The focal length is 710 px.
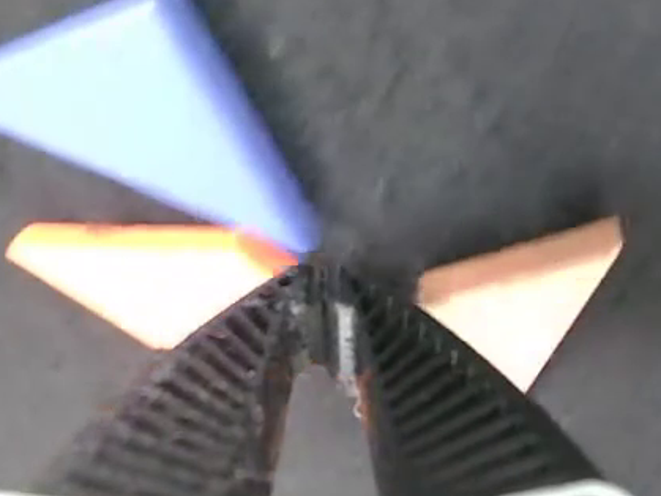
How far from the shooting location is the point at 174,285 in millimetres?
135

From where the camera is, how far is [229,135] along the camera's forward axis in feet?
0.36

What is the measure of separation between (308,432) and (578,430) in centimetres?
6.0

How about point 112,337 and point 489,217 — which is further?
point 112,337

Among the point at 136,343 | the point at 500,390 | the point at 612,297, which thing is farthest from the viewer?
the point at 136,343

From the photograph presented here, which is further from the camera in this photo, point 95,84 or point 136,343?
point 136,343

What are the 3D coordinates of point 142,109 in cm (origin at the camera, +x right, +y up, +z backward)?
(-2.9, 2.1, -11.0)

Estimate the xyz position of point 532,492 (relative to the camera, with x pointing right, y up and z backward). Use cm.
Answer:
(2.3, -2.7, -8.2)

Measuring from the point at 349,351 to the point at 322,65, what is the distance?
0.05 m

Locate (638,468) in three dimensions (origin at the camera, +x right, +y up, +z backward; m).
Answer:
(0.064, -0.046, -0.152)

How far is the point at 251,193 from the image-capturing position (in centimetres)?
11.7

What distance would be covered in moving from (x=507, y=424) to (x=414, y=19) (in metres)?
0.06

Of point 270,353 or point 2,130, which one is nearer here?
point 270,353

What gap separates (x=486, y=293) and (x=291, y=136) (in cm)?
4.1

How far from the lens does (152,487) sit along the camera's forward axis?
0.282 feet

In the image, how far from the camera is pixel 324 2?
9.8 cm

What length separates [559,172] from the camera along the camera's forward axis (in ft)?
0.36

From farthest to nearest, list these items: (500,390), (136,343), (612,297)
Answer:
(136,343) > (612,297) > (500,390)

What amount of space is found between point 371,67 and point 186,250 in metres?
0.05

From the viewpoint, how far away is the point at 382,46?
0.331 ft

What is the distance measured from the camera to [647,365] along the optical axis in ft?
0.43

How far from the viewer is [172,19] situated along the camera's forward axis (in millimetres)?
100
